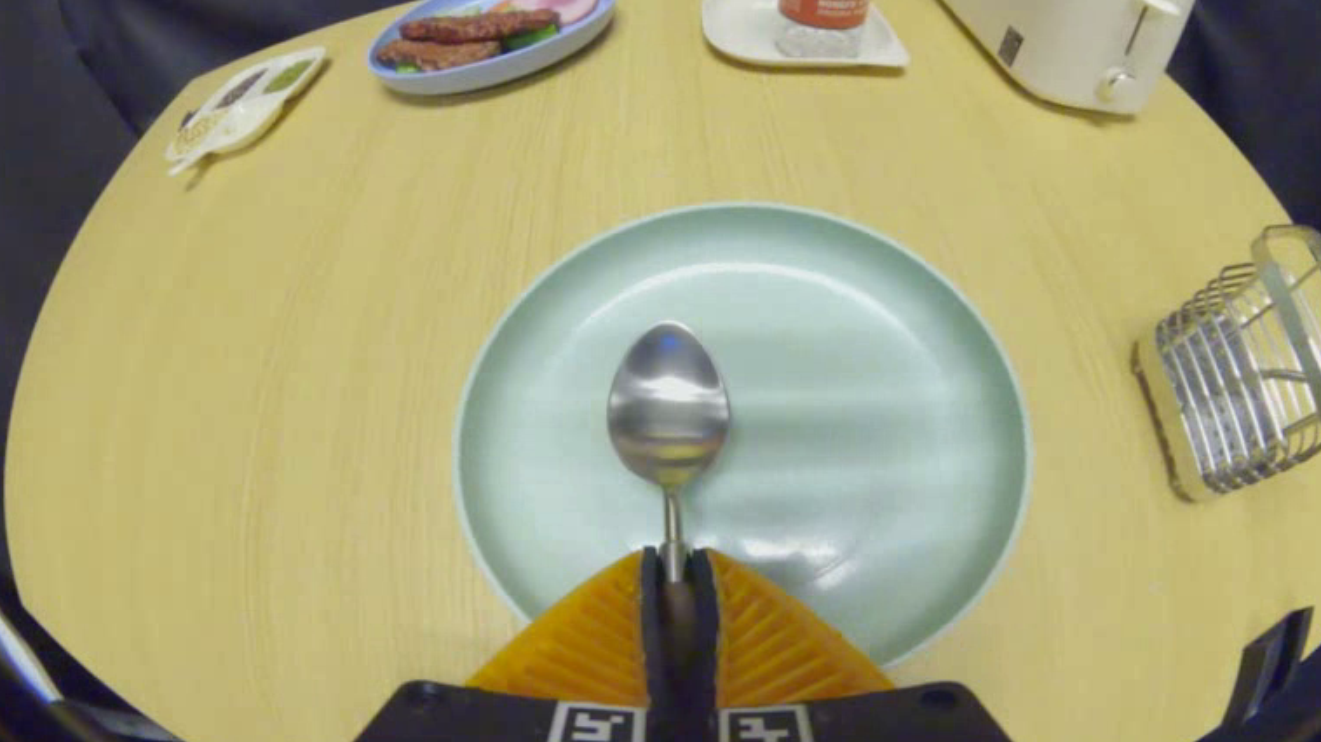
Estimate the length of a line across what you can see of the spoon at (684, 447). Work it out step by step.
Actual span ≈ 3.5 cm
Edges: (630, 469), (728, 431)
Span in the image = √((728 − 630)² + (469 − 431)²) = 105 px
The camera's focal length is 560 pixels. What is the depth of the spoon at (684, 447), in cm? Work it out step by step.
Distance from the camera = focal length × actual span / span in the image = 560 × 3.5 / 105 = 18.7 cm
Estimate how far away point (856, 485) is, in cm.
18.9
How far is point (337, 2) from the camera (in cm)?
50.3
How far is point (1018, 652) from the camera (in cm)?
14.6
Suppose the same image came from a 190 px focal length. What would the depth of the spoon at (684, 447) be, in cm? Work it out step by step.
Distance from the camera = focal length × actual span / span in the image = 190 × 3.5 / 105 = 6.3 cm
